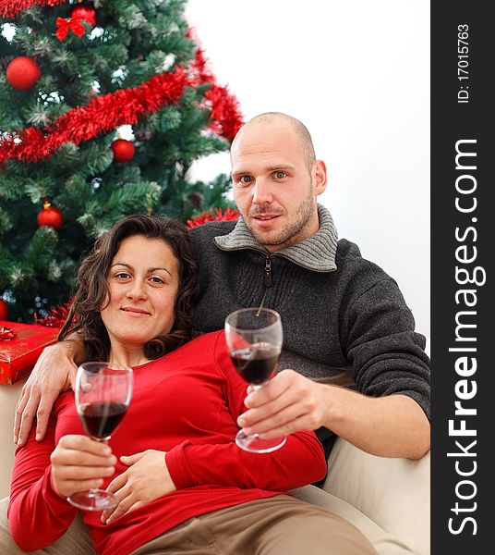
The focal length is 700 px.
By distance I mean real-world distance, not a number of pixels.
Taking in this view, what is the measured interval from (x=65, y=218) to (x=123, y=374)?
152 cm

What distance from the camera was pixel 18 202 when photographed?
8.59 ft

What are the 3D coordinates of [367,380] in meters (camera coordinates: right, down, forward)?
(0.29, 0.25, 1.69)

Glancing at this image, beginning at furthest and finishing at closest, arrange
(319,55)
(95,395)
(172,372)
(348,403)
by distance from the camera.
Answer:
(319,55)
(172,372)
(348,403)
(95,395)

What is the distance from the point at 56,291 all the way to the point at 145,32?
3.40ft

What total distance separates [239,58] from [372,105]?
99 cm

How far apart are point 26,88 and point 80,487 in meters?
1.65

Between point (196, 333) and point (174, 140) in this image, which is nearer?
point (196, 333)

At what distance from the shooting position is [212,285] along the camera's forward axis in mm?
2008

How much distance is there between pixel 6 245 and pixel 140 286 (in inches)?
43.4

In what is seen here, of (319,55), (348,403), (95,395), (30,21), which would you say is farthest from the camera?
(319,55)

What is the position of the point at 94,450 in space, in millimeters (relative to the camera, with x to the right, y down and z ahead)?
(-263, 298, 1199)

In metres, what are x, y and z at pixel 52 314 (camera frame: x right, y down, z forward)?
(-0.77, 0.14, 2.73)

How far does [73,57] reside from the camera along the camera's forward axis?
2420mm

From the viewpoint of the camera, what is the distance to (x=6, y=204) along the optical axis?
2605 mm

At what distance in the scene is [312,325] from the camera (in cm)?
186

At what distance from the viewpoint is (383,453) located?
150 centimetres

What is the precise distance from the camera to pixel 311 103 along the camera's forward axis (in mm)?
3268

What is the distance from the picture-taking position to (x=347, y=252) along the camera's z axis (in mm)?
1949

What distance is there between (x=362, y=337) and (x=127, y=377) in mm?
759

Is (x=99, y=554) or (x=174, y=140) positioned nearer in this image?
(x=99, y=554)

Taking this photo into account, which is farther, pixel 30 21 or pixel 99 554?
pixel 30 21

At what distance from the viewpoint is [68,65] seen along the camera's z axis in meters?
2.43
